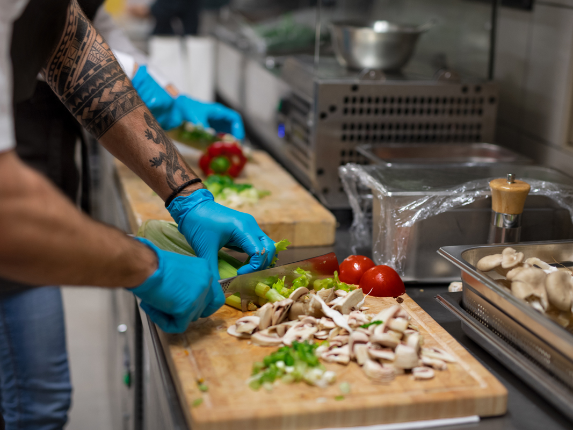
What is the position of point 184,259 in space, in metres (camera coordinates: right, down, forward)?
(-0.16, 0.07, 0.96)

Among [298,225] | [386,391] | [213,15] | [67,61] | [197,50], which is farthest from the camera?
[213,15]

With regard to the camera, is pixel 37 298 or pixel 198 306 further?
pixel 37 298

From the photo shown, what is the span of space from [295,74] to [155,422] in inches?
42.4

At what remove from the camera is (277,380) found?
838 mm

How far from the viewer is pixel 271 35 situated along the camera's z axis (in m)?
2.51

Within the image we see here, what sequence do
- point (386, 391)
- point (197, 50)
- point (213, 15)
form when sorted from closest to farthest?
point (386, 391) < point (197, 50) < point (213, 15)

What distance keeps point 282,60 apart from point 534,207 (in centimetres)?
124

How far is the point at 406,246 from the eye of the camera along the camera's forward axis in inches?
49.0

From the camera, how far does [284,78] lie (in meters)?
1.93

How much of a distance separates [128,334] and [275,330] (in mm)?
1121

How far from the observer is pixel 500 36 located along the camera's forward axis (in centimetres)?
187

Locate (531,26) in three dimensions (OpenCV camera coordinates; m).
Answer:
(0.70, -0.54, 1.70)

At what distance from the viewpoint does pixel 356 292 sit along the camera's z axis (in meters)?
1.03

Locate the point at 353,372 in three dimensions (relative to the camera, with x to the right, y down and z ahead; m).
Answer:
(0.10, 0.23, 0.87)

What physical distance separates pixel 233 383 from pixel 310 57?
135cm

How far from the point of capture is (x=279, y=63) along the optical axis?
7.38 ft

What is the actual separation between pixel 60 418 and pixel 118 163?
0.81 m

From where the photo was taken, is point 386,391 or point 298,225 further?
point 298,225

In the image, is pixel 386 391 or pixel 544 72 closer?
pixel 386 391

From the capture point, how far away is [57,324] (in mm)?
1675

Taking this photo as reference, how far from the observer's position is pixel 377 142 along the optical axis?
1.65 metres

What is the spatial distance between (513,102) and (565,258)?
848 millimetres
